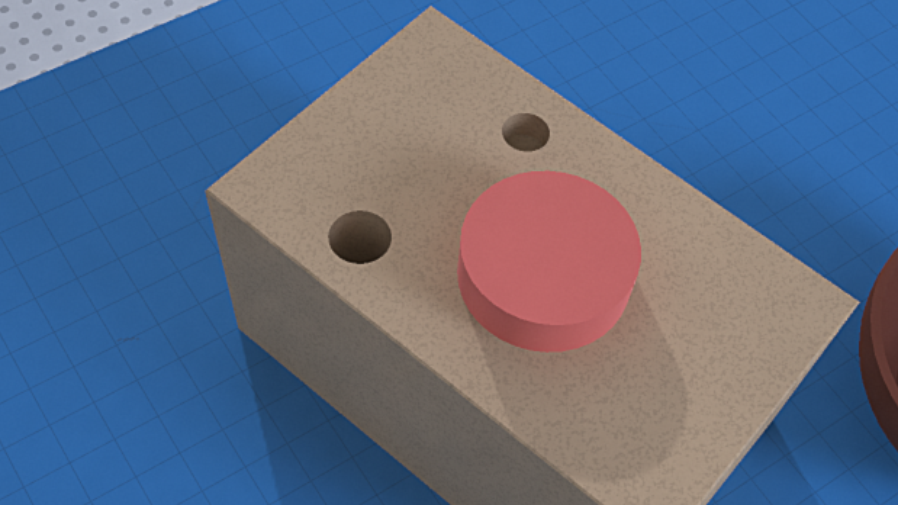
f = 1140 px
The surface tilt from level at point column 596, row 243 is 0 deg.
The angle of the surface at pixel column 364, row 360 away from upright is 0 deg.
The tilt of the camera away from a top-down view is 32 deg.
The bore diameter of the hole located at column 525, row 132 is 1 centimetre.
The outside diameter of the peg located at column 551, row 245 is 4 centimetres.
